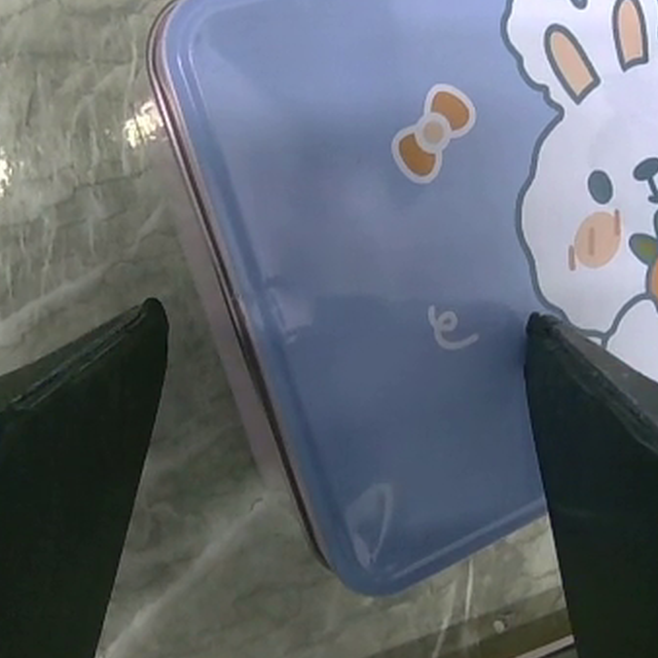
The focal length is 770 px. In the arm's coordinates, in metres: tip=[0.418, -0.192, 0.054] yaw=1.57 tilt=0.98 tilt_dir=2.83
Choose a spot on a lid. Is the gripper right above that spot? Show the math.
Lid: at (594, 113)
Spot straight below the gripper: (342, 327)
Offset right in the image ≈ 0.048 m
Offset up in the image ≈ 0.043 m
Image right, in the arm's axes = (cos(yaw), sin(yaw)) = (cos(1.57), sin(1.57)) = (0.001, 1.000)
Image up, in the arm's axes = (-sin(yaw), cos(yaw)) = (-1.000, 0.001)
Move = offset right × image right + offset up × image up = 0.048 × (0.001, 1.000) + 0.043 × (-1.000, 0.001) = (-0.043, 0.048) m
Target = tip + move = (0.418, -0.192) + (-0.043, 0.048) = (0.375, -0.144) m
Distance to move = √((-0.043)² + 0.048²) = 0.064 m
Lined up (within 0.02 m)? 0.064 ≥ 0.02, so no
